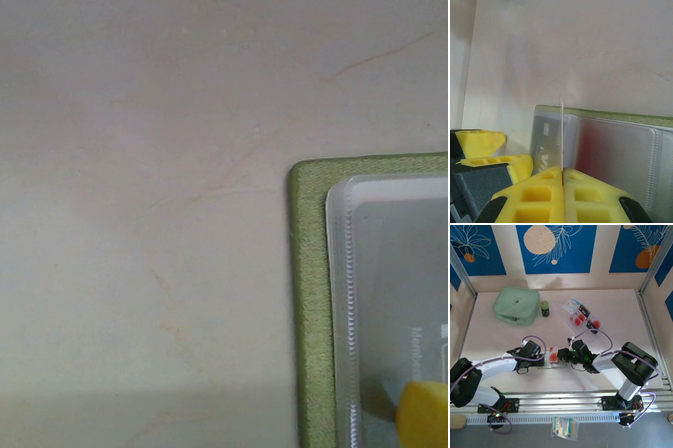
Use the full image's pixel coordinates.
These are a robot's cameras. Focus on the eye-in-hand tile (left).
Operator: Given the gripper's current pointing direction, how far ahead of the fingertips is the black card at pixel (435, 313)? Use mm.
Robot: 12
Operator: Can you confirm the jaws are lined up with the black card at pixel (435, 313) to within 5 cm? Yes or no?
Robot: no
